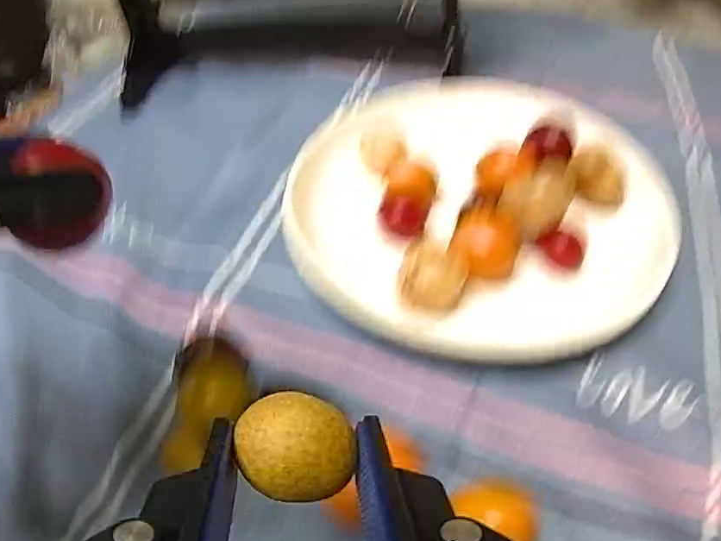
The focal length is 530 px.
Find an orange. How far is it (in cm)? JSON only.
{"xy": [490, 500], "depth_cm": 20.1}
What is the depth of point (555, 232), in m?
0.28
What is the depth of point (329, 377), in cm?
28.5
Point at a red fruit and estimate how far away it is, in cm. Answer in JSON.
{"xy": [562, 248], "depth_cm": 28.0}
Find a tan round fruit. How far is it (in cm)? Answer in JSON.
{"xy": [294, 446], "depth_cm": 10.6}
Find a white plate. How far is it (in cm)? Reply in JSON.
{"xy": [543, 314], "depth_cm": 27.9}
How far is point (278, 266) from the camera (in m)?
0.34
